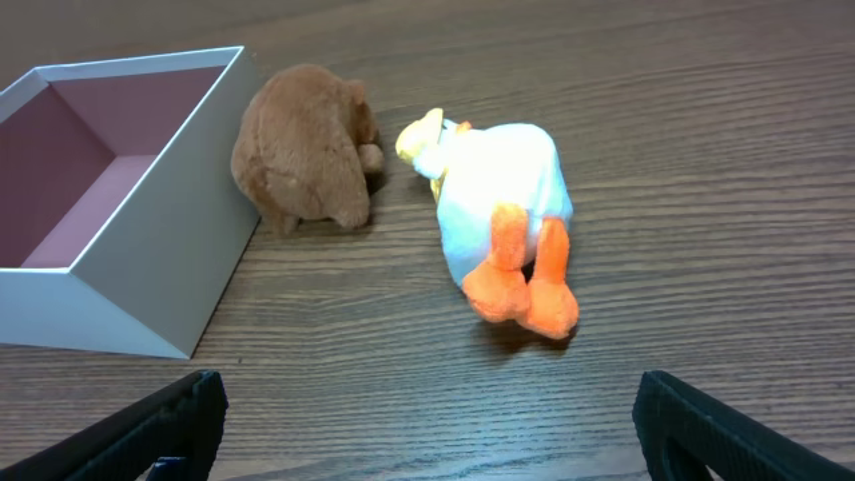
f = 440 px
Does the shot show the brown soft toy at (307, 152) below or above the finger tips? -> above
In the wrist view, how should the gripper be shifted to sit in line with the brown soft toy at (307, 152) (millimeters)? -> 71 millimeters to the left, then 10 millimeters up
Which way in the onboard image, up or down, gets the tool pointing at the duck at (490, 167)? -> up
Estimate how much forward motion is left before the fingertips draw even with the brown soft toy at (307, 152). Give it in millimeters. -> around 185 millimeters
